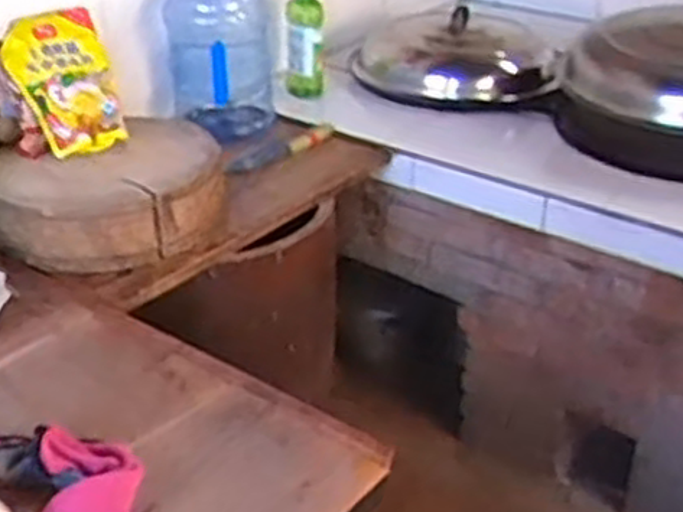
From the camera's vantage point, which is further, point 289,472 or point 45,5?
point 45,5

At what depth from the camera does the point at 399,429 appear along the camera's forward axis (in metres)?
2.22

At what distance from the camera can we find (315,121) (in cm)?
204.9

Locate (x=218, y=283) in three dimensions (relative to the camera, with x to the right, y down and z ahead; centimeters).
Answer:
(-19.8, 4.4, 156.9)

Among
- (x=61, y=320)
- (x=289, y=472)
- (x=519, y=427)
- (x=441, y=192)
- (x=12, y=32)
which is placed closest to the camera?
(x=289, y=472)

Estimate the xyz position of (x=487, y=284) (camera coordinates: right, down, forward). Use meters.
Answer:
(0.293, 0.058, 1.966)

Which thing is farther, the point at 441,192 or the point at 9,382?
the point at 441,192

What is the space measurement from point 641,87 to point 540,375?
646 mm

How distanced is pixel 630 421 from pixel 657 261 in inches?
18.99

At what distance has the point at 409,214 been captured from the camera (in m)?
1.99

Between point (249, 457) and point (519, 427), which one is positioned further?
point (519, 427)

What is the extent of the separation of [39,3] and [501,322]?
1.08 m

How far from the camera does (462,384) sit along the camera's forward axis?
2.19 metres

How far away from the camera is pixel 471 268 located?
1.97 m

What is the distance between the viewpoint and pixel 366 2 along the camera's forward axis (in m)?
2.83

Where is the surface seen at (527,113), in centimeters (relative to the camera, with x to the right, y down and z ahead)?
(38.7, -29.7, 202.9)

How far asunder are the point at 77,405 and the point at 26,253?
1.383 feet

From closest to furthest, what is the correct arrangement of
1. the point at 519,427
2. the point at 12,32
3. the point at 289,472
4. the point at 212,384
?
the point at 289,472 → the point at 212,384 → the point at 12,32 → the point at 519,427

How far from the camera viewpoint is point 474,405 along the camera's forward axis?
2201 mm

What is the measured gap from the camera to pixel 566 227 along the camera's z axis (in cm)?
169.7

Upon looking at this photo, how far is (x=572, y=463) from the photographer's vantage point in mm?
2139

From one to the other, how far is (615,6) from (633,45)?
78.3 cm

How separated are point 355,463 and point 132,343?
0.39 m
